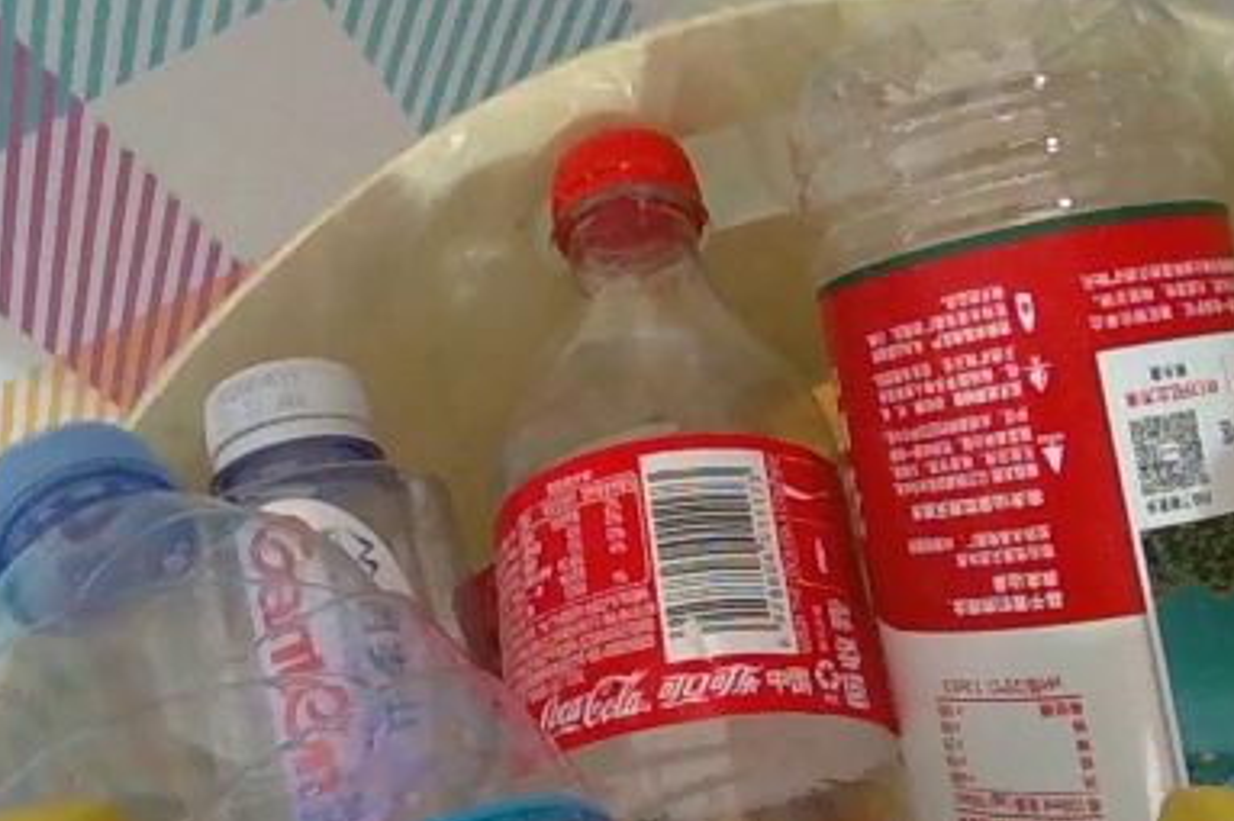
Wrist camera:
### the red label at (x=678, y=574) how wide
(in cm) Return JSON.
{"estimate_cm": 5.8}

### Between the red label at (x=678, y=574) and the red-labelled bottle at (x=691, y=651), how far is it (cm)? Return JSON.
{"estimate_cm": 1.2}

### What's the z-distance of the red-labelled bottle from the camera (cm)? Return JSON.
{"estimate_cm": 18.5}

